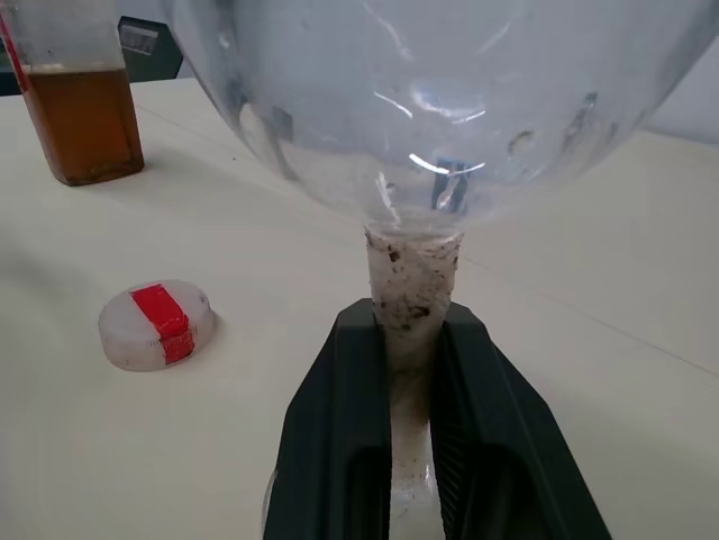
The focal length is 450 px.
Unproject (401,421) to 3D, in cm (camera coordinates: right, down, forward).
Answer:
(0.9, 2.8, 8.3)

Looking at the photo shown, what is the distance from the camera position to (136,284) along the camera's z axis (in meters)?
0.21

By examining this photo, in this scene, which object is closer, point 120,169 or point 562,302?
point 562,302

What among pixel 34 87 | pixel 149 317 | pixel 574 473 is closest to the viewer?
pixel 574 473

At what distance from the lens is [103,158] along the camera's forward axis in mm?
312

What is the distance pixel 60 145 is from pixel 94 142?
0.069 feet

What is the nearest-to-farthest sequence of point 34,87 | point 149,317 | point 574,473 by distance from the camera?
1. point 574,473
2. point 149,317
3. point 34,87

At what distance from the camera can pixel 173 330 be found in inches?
6.54

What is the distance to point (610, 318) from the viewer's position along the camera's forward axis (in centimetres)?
20.0

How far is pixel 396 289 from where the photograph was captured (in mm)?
71

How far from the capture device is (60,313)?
0.19m

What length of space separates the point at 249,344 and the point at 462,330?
121 millimetres

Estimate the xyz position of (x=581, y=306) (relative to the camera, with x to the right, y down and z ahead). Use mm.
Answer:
(107, 17, 208)

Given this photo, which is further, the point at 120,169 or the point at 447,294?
the point at 120,169

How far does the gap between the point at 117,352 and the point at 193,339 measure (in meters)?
0.03

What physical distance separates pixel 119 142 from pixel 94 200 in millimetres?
50

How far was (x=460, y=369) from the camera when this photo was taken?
2.71 inches

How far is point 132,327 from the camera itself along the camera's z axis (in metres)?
0.17

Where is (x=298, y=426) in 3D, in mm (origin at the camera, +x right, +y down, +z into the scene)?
(-8, 22, 62)

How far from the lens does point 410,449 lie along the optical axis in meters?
0.09

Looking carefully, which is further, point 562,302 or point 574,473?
point 562,302

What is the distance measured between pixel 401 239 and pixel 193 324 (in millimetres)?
128
